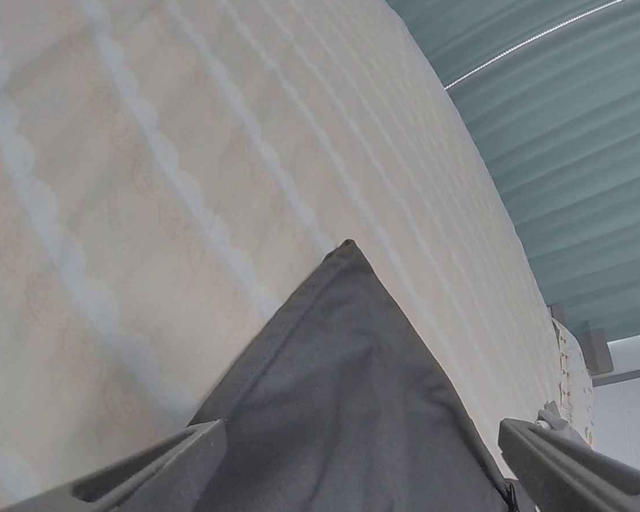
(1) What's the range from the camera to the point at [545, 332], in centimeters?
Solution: 89.0 cm.
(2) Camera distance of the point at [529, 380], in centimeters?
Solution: 54.9 cm.
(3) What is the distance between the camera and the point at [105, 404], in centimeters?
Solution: 10.7 cm.
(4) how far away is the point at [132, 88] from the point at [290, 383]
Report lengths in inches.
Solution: 8.1 in.
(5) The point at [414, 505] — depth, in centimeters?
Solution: 19.1 cm.
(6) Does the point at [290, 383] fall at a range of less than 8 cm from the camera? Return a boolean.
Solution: False
